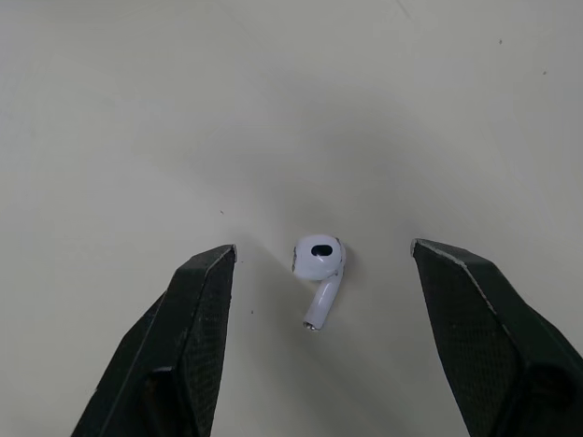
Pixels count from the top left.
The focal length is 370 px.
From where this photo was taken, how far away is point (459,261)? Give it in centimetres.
7.7 cm.
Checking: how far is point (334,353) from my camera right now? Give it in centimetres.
The camera is 11.2 cm from point (334,353).
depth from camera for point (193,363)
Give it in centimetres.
Roughly 6.5 cm.
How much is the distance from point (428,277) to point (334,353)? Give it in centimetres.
Roughly 3.9 cm in a straight line.
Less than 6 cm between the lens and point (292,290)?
No
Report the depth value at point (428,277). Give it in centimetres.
It's about 9.3 cm away.
